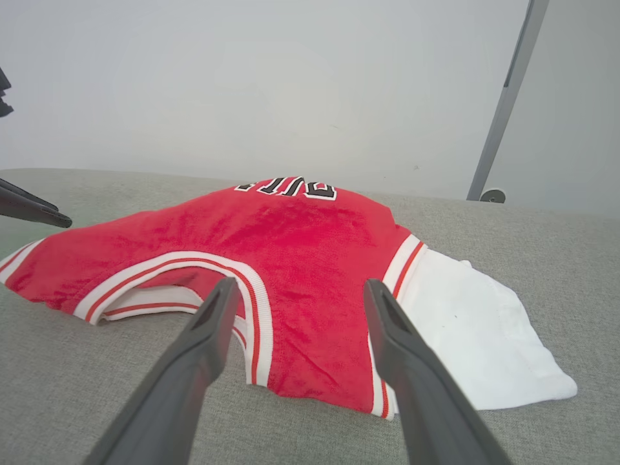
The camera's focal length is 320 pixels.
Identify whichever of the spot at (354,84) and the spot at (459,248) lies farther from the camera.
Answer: spot at (354,84)
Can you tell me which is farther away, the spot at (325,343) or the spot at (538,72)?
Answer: spot at (538,72)
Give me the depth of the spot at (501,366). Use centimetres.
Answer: 21.0
